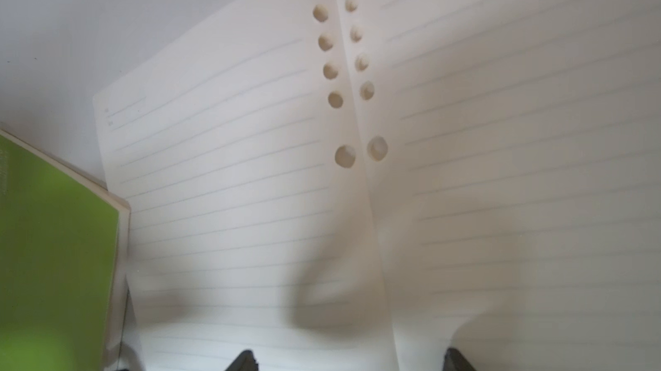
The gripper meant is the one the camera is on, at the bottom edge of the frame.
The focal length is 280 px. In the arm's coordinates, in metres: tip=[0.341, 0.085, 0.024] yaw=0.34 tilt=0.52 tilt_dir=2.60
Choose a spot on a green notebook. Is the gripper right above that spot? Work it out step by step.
Green notebook: at (57, 224)
Where the gripper would land: (358, 340)
Offset right in the picture ≈ -0.190 m
Offset up in the picture ≈ 0.035 m
Picture right, in the arm's axes = (cos(yaw), sin(yaw)) = (cos(0.34), sin(0.34)) = (0.943, 0.333)
Picture up, in the arm's axes = (-sin(yaw), cos(yaw)) = (-0.333, 0.943)
Move = offset right · picture right + offset up · picture up = -0.190 · (0.943, 0.333) + 0.035 · (-0.333, 0.943) = (-0.191, -0.030) m
New position = tip + move = (0.341, 0.085) + (-0.191, -0.030) = (0.150, 0.055) m
Length of the move = √((-0.191)² + (-0.030)²) = 0.193 m
Lined up (within 0.02 m)? 0.193 ≥ 0.02, so no
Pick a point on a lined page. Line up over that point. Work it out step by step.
Lined page: at (223, 131)
Where the gripper would land: (358, 340)
Offset right in the picture ≈ -0.061 m
Offset up in the picture ≈ 0.081 m
Picture right, in the arm's axes = (cos(yaw), sin(yaw)) = (cos(0.34), sin(0.34)) = (0.943, 0.333)
Picture up, in the arm's axes = (-sin(yaw), cos(yaw)) = (-0.333, 0.943)
Move = offset right · picture right + offset up · picture up = -0.061 · (0.943, 0.333) + 0.081 · (-0.333, 0.943) = (-0.084, 0.056) m
New position = tip + move = (0.341, 0.085) + (-0.084, 0.056) = (0.257, 0.141) m
Length of the move = √((-0.084)² + 0.056²) = 0.101 m
Lined up already (within 0.02 m)? 0.101 ≥ 0.02, so no
